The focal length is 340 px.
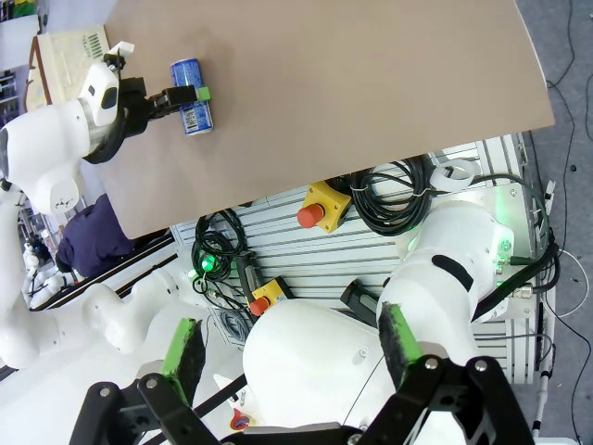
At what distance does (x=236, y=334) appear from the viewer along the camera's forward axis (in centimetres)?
108.9

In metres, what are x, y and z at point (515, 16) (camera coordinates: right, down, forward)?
(0.226, -0.219, 0.244)

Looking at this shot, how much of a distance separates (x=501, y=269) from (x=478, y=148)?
0.19 m

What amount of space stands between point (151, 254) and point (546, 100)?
102.88 inches

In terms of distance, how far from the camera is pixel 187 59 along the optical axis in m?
0.51

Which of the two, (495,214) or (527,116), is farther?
(495,214)

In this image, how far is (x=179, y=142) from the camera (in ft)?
2.19

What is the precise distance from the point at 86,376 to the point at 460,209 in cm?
158.4

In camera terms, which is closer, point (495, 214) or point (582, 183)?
point (495, 214)

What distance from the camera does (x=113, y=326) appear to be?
0.77m

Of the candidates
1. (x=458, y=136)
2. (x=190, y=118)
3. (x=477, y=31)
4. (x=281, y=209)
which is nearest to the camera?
(x=477, y=31)

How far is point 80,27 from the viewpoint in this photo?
2.603 feet

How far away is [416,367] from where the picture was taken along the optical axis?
0.320 ft

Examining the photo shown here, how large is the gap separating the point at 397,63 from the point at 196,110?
0.35m

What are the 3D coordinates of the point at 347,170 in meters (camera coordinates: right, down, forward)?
(0.070, -0.081, 0.455)

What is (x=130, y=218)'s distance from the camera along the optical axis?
3.276 ft

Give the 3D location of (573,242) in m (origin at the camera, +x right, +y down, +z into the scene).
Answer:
(1.115, 0.055, 1.033)

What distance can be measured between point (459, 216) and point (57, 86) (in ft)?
2.91

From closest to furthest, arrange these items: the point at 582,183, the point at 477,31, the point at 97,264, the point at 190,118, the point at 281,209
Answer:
1. the point at 477,31
2. the point at 190,118
3. the point at 281,209
4. the point at 582,183
5. the point at 97,264

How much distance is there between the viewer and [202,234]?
0.93 m

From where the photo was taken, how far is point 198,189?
0.69 meters

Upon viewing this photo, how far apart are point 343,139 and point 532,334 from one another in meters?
0.48

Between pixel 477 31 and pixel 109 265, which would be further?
pixel 109 265
